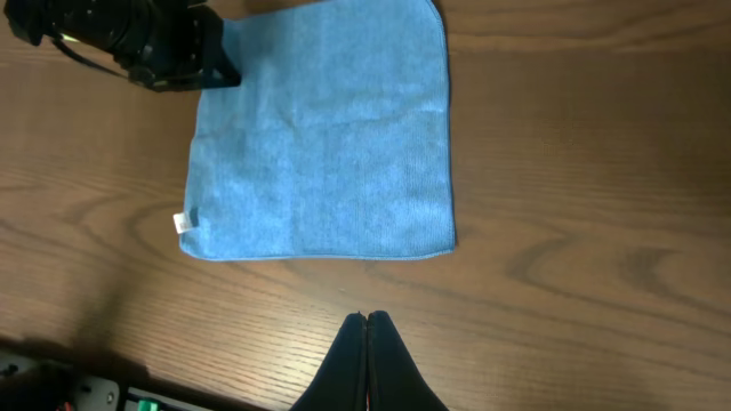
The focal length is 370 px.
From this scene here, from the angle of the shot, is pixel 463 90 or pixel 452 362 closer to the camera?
pixel 452 362

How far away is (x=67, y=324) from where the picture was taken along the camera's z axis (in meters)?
0.45

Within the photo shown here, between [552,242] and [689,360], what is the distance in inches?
5.20

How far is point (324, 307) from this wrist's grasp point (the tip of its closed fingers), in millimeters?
288

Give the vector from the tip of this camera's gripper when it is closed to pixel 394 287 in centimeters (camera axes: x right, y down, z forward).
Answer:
(3.2, 4.6, 26.3)

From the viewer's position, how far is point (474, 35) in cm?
38.2

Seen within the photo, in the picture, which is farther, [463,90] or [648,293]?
[463,90]

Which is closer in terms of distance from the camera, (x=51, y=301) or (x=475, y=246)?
(x=475, y=246)

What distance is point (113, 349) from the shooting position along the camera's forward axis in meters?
0.43

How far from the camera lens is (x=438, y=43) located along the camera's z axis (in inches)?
15.16

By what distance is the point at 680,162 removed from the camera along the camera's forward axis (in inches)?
12.43

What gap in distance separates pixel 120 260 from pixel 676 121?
23.55 inches

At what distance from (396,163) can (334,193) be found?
0.07 metres

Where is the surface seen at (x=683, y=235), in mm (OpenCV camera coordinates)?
(268, 27, 306)

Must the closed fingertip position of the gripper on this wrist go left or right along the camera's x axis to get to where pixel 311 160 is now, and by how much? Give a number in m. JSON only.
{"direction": "left", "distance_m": 0.054}

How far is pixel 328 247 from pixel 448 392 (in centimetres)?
17.5

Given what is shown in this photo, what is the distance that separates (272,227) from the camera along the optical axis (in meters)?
0.40

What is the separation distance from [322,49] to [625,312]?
1.288 ft

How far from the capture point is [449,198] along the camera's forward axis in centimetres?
35.7

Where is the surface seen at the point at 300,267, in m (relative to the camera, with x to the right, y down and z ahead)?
(-0.063, 0.067, 0.385)

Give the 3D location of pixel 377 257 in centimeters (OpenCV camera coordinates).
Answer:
(1.5, 5.3, 36.6)

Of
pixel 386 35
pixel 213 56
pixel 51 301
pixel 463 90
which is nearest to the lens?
pixel 213 56

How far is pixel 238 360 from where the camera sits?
1.265 feet

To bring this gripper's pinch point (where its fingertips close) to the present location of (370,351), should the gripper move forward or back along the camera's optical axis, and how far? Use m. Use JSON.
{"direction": "back", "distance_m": 0.019}

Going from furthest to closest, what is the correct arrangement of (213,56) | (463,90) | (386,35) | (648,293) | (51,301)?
1. (51,301)
2. (386,35)
3. (463,90)
4. (213,56)
5. (648,293)

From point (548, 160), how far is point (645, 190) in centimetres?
8.2

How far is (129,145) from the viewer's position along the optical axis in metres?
0.47
